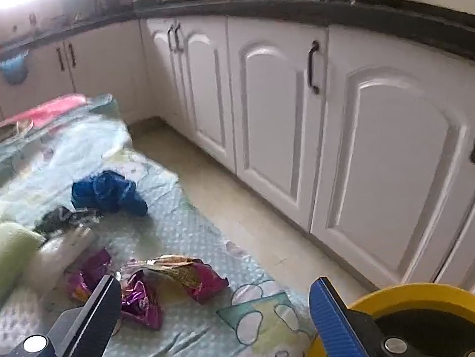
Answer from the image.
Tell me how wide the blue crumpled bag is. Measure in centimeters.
4.5 cm
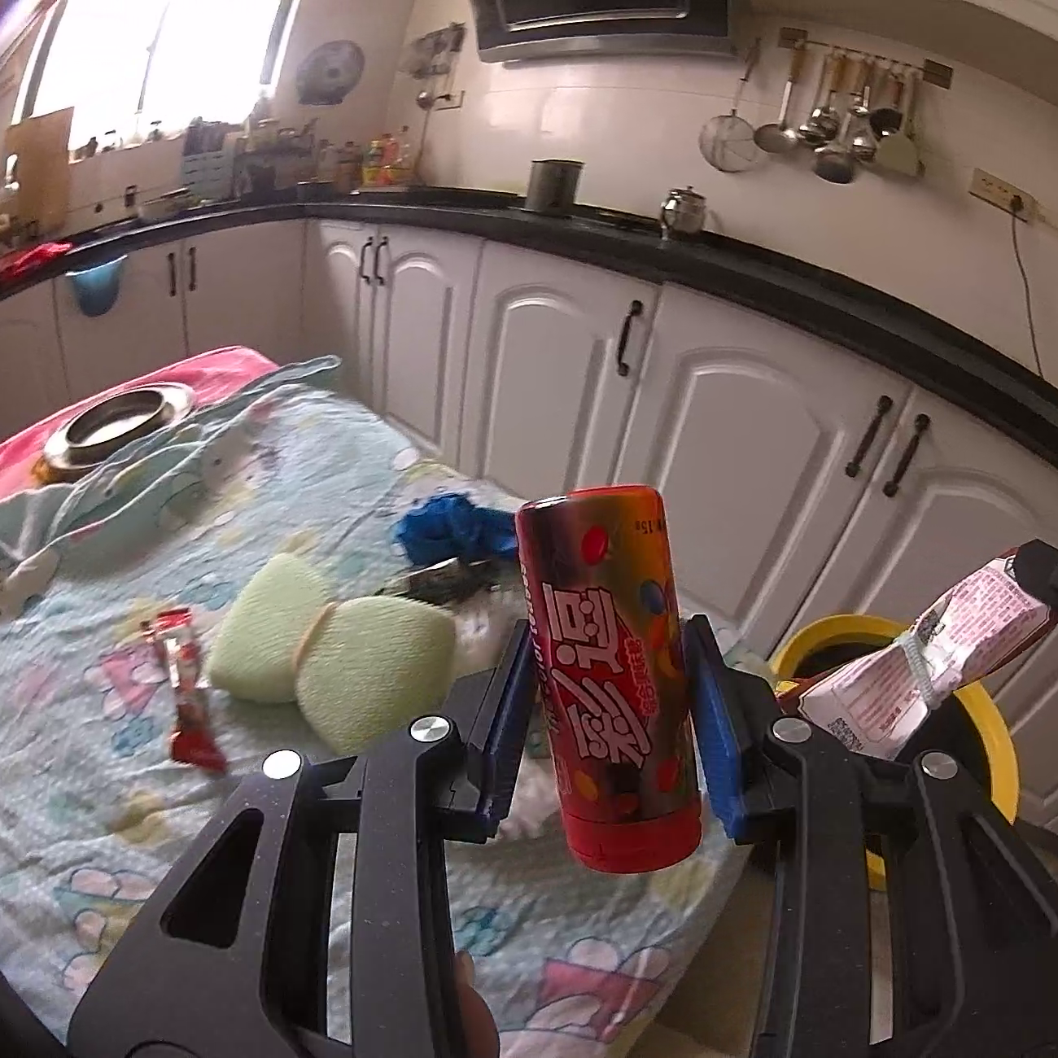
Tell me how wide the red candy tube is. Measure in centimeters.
3.0 cm
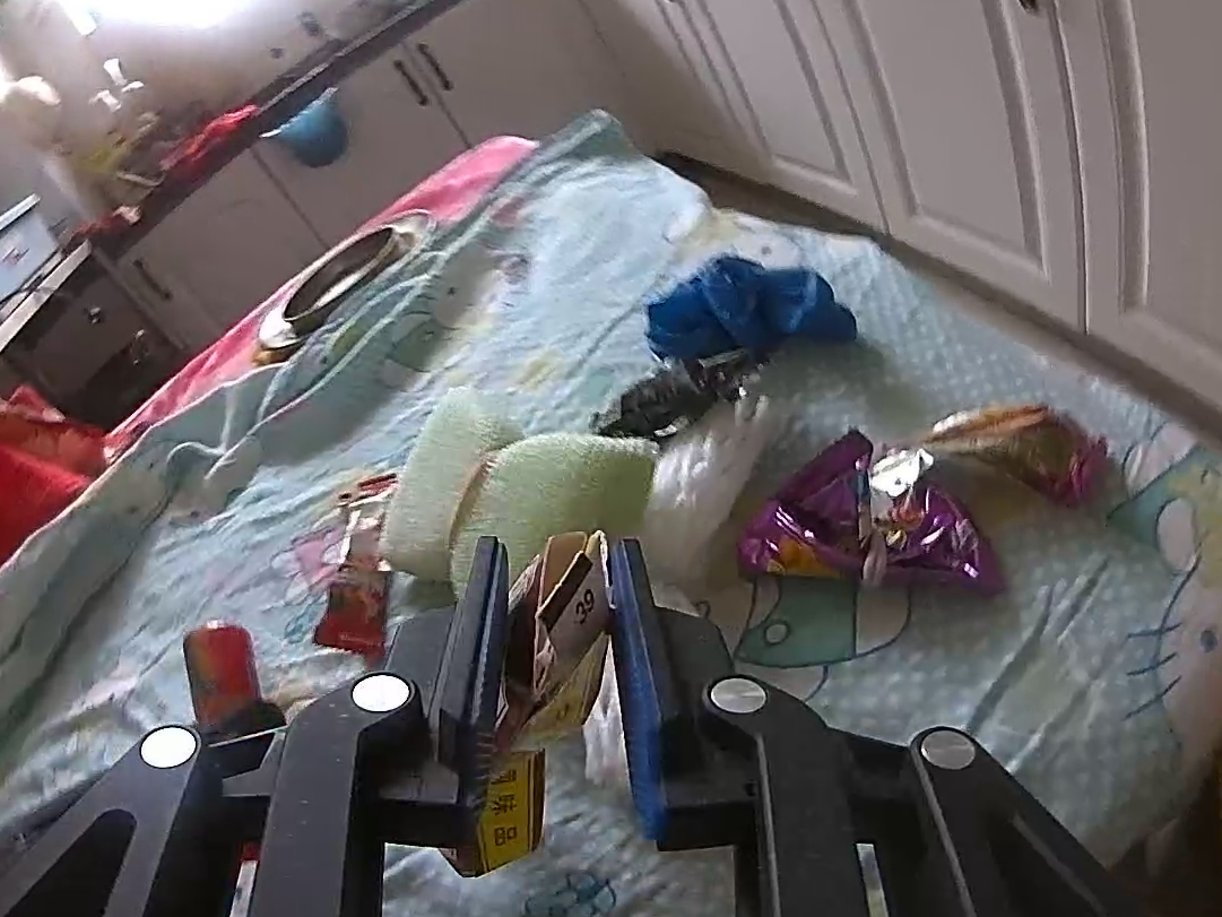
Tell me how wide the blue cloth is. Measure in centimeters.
4.4 cm
